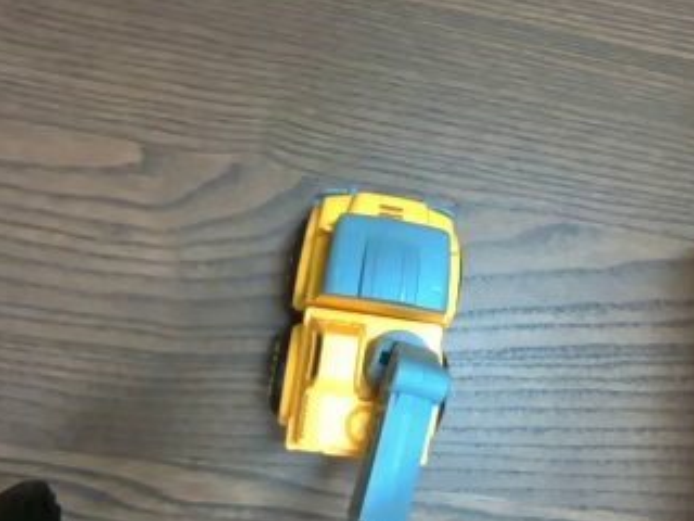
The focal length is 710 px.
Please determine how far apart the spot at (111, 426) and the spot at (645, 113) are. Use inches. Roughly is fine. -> 10 inches
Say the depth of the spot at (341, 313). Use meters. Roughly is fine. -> 0.23 meters
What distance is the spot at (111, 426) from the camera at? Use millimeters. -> 272 millimeters
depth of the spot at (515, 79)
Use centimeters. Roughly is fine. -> 32 centimeters
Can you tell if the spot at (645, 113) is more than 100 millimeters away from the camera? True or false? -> True
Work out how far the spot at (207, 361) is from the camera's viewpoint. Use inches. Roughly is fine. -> 11 inches
